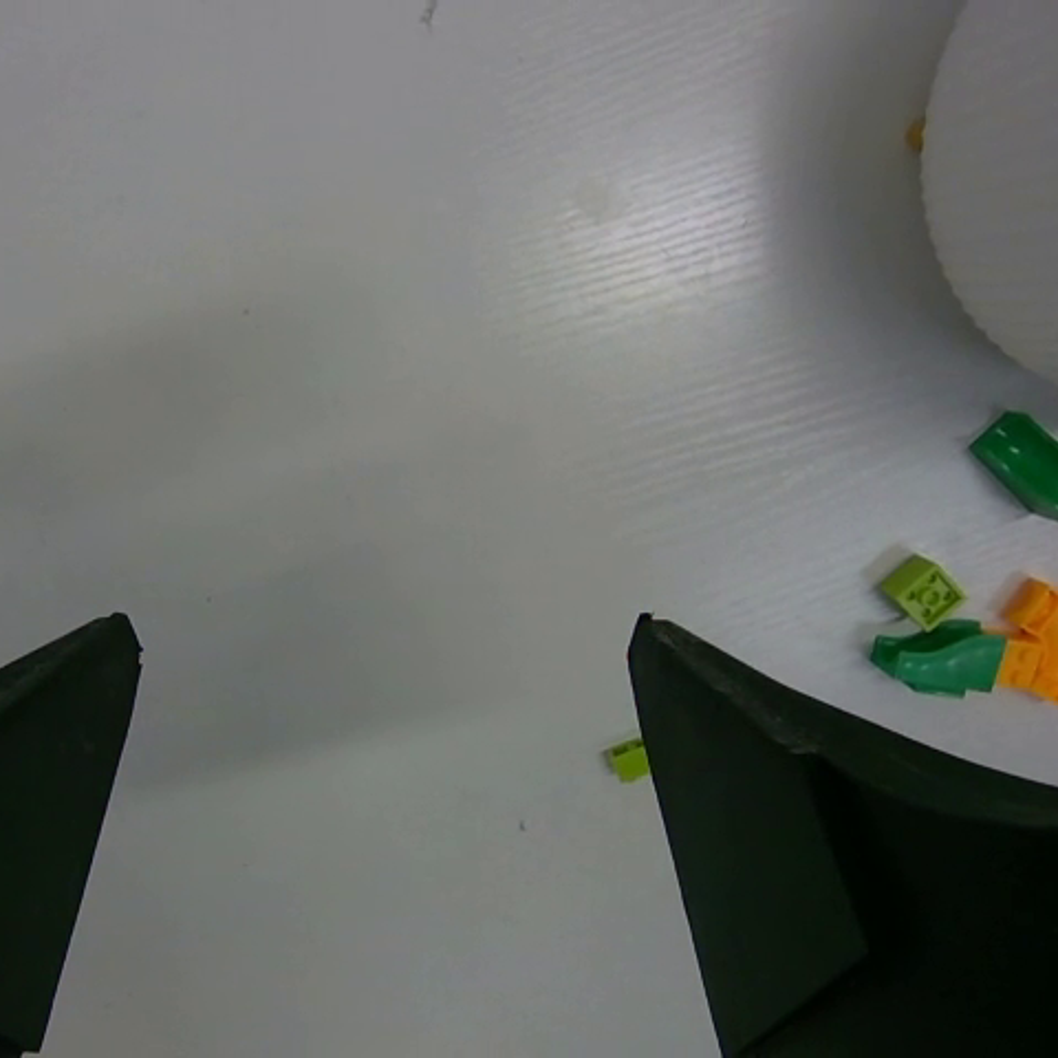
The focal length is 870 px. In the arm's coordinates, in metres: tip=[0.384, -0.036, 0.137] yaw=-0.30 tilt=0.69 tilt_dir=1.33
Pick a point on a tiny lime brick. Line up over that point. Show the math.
Tiny lime brick: at (922, 589)
Spot straight below the gripper: (416, 515)
Offset right in the image ≈ 0.158 m
Offset up in the image ≈ -0.022 m
Image right, in the arm's axes = (cos(yaw), sin(yaw)) = (cos(-0.30), sin(-0.30)) = (0.955, -0.296)
Image up, in the arm's axes = (-sin(yaw), cos(yaw)) = (0.296, 0.955)
Move = offset right × image right + offset up × image up = 0.158 × (0.955, -0.296) + (-0.022) × (0.296, 0.955) = (0.144, -0.068) m
Goal = tip + move = (0.384, -0.036) + (0.144, -0.068) = (0.528, -0.104) m
Length of the move = √(0.144² + (-0.068)²) = 0.159 m
Lined up before moving (within 0.02 m)? 0.159 ≥ 0.02, so no
